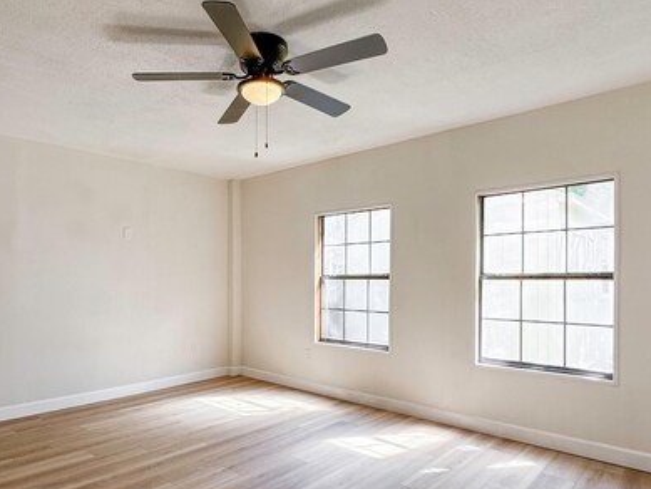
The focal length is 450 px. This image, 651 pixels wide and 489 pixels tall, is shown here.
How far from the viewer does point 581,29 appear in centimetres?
263

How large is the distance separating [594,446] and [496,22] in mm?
2876

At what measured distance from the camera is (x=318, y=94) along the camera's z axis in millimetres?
2729

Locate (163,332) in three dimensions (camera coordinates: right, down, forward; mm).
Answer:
(-1939, 1052, 5022)

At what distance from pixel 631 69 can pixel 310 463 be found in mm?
3269

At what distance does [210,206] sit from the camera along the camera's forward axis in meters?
5.67

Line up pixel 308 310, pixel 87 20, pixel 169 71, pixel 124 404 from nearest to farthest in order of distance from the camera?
pixel 87 20
pixel 169 71
pixel 124 404
pixel 308 310

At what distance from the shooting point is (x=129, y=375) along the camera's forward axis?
4.65m

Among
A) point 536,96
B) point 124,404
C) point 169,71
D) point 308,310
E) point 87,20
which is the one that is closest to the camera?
point 87,20

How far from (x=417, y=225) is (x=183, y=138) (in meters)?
2.32

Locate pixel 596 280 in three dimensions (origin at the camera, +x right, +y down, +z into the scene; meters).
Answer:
(1.94, 0.29, 3.49)

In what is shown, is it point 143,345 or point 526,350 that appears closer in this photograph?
point 526,350

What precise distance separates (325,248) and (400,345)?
4.73ft

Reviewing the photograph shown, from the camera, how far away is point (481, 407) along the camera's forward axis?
3.82 m

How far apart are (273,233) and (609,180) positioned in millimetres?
3370

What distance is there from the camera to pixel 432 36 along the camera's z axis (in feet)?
8.55

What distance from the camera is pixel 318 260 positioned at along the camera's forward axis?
16.9 ft

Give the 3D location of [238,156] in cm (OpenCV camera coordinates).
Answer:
(-96, -91, 482)

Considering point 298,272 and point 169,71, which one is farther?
point 298,272

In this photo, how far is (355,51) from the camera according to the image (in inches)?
87.2

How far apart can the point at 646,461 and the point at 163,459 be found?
3.28 m

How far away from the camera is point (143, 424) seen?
11.9 feet
